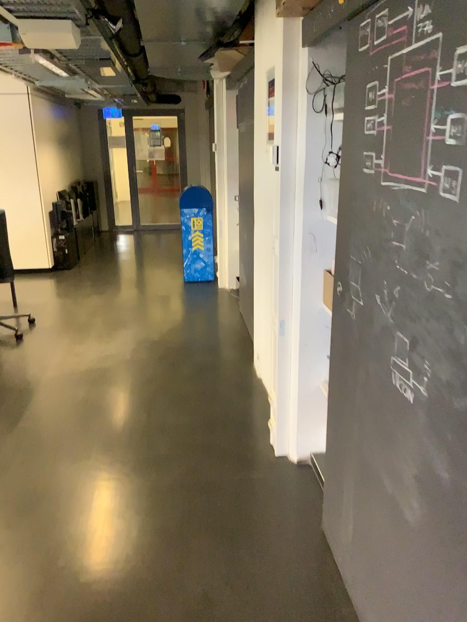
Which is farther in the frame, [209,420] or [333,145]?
[209,420]

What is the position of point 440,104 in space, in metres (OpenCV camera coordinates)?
(0.42, -0.41, 1.05)

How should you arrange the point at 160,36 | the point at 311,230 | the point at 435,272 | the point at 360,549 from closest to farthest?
the point at 435,272 < the point at 360,549 < the point at 311,230 < the point at 160,36

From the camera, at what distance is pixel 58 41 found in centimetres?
288

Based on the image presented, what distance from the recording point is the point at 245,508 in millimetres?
2268

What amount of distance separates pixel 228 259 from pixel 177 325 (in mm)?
902

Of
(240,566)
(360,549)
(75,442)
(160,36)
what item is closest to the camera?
(360,549)

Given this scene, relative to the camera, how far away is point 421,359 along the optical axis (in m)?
1.18

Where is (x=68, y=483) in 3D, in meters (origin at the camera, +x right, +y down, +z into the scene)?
(-0.78, 0.85, 2.44)

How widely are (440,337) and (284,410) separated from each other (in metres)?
1.58

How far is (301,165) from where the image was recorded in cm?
219

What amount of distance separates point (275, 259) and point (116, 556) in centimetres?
141

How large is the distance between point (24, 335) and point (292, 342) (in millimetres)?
2691

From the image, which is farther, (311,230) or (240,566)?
(311,230)

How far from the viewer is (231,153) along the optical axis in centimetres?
445

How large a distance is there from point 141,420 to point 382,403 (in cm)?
188

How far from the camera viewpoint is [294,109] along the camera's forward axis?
7.05 ft

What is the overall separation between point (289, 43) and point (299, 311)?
113 centimetres

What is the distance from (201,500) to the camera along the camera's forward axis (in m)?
2.32

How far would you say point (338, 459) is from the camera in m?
1.88

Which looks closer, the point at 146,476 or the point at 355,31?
the point at 355,31

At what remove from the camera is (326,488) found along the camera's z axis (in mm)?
2139

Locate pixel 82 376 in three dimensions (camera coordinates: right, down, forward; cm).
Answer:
(-103, 50, 355)
